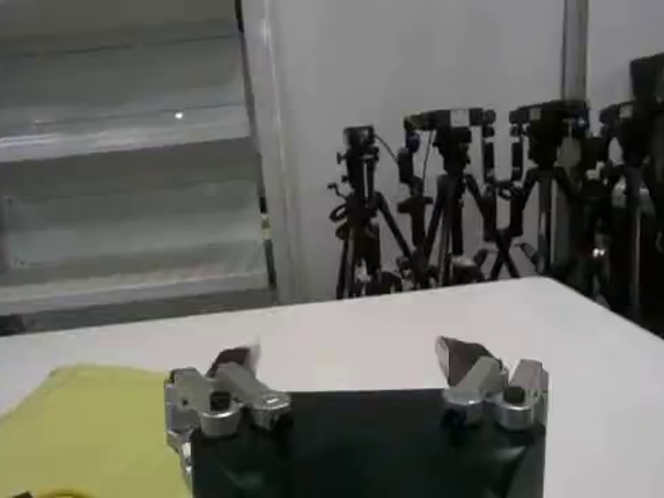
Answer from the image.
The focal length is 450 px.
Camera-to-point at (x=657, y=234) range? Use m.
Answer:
The point at (x=657, y=234) sits about 1.16 m away.
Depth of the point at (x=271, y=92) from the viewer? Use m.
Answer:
It's 1.43 m away.
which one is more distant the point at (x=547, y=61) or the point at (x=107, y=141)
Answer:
The point at (x=547, y=61), by depth.
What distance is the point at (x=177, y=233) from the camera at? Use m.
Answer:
Maybe 1.46 m.
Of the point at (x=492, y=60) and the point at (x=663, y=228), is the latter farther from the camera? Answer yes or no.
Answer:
No
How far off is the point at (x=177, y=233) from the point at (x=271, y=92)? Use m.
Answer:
Close to 0.54 m.
